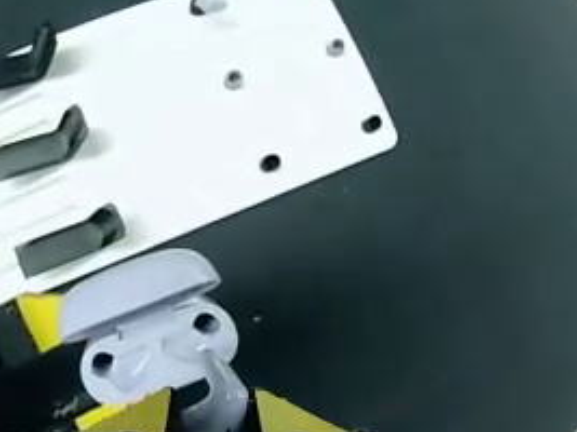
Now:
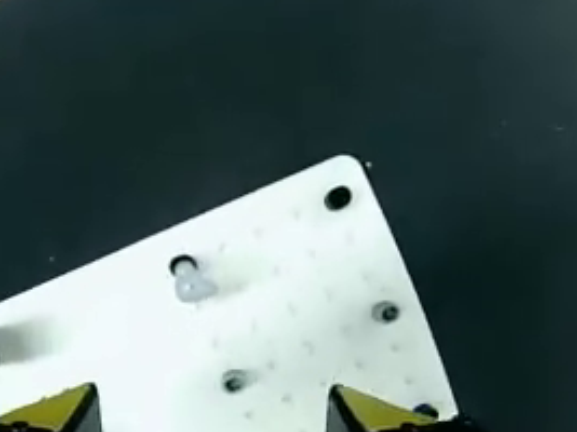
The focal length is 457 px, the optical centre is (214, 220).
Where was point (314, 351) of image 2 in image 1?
[288, 67]
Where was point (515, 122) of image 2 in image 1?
out of view
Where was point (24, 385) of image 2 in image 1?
[66, 94]
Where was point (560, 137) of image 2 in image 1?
out of view
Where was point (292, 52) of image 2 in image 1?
out of view
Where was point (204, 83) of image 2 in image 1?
out of view
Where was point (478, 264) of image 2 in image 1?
[398, 38]
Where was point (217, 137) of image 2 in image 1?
out of view
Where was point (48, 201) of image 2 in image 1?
out of view
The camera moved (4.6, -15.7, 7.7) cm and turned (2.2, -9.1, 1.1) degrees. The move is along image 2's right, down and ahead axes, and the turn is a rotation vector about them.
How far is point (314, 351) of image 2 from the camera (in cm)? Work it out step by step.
Same point in image 1: (288, 67)
Lens distortion: too large to triangulate
Depth ≈ 21.1 cm
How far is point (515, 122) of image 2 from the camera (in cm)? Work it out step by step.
Same point in image 1: out of view, so can't triangulate
Depth ≈ 22.4 cm
